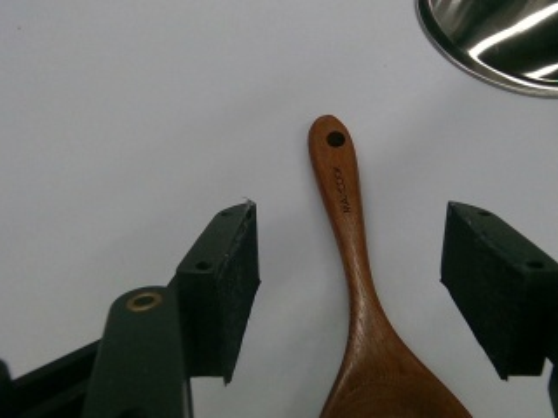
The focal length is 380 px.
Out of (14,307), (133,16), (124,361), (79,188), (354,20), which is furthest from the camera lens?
(133,16)

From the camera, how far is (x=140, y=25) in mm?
260

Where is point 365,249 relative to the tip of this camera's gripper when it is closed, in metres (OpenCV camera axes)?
(0.019, 0.011, 0.056)

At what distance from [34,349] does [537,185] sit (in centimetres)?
25.1

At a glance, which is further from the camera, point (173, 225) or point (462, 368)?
point (173, 225)

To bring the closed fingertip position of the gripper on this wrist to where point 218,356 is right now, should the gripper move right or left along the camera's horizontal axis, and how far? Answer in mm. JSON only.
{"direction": "left", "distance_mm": 31}

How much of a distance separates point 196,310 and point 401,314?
0.118m

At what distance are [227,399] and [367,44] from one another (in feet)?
0.689

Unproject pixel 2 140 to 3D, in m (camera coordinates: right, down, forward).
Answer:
(-0.158, -0.040, 0.231)

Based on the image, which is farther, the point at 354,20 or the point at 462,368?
the point at 354,20

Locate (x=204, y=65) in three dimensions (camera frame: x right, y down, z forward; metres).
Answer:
(-0.045, -0.089, 0.238)

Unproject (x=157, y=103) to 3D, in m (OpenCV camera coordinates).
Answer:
(-0.071, -0.062, 0.230)

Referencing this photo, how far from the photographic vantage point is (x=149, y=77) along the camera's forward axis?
239mm

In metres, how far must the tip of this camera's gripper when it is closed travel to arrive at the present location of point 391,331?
0.063

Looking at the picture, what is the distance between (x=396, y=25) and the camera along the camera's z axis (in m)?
0.235

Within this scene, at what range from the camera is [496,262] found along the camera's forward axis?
0.075 m

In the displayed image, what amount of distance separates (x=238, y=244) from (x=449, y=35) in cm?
21.1

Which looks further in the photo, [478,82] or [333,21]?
[333,21]

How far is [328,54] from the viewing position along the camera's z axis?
231mm

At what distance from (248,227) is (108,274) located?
120mm

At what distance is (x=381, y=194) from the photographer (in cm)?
18.9

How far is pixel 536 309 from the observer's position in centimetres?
6.6

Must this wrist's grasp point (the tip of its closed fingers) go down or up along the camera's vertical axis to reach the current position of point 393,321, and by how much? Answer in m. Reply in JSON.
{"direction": "down", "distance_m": 0.042}

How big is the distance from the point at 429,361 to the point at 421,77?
0.156 m

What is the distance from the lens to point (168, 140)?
0.713 feet

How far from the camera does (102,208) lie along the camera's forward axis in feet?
0.668

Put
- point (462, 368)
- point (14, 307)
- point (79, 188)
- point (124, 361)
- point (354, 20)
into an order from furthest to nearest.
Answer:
point (354, 20), point (79, 188), point (14, 307), point (462, 368), point (124, 361)
